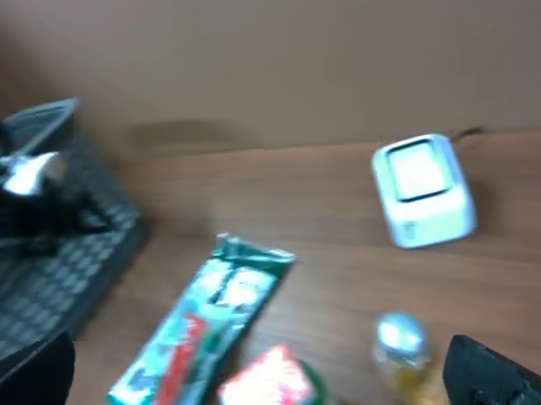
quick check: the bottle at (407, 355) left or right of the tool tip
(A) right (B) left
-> A
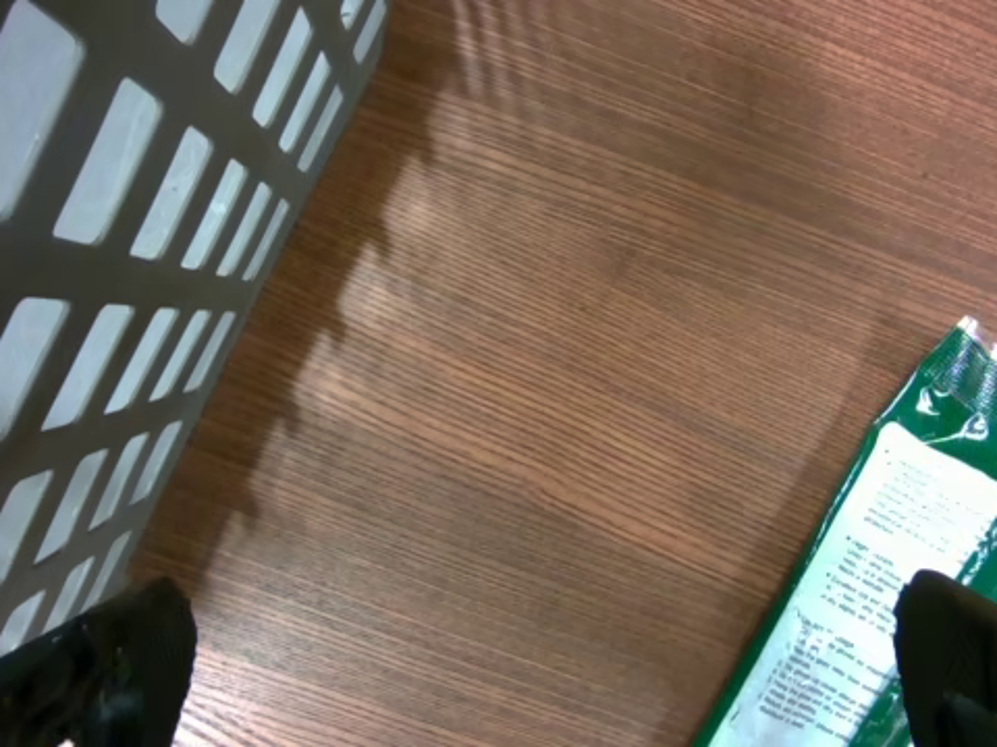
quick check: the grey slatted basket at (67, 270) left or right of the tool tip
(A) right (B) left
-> B
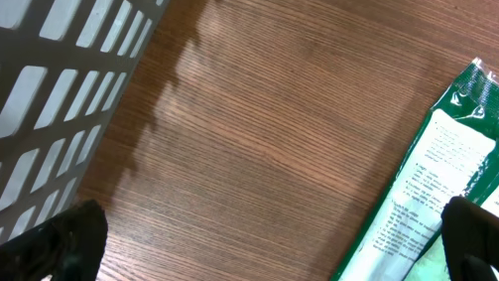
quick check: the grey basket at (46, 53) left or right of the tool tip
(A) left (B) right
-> A
